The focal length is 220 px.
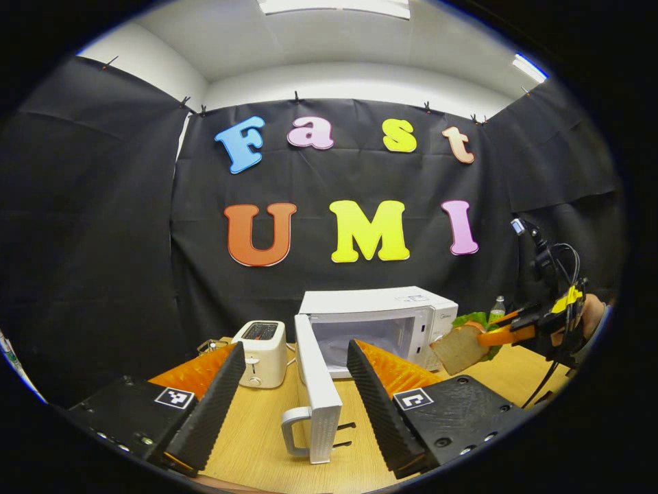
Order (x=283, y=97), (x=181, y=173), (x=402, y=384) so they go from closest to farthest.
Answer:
(x=402, y=384) → (x=181, y=173) → (x=283, y=97)

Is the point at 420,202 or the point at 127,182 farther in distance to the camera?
the point at 420,202

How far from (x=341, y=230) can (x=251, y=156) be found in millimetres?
565

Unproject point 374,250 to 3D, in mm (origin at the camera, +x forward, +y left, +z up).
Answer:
(885, -188, -14)

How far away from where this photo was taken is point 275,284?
84.8cm

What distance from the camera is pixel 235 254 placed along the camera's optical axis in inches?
33.17

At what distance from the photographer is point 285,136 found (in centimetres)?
90.0

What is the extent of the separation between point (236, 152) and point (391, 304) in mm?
952

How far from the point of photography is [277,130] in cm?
89.8

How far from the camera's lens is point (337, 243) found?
2.890ft

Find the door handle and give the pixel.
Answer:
(296, 431)

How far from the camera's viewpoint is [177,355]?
694mm

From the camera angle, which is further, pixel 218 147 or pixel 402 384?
pixel 218 147

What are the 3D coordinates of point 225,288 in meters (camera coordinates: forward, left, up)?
(0.824, 0.429, -0.198)

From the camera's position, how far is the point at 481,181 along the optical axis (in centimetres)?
91.3

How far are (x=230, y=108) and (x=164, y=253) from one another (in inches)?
35.46

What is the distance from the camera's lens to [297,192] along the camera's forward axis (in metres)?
0.90

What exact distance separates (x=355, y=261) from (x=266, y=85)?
144.0 centimetres
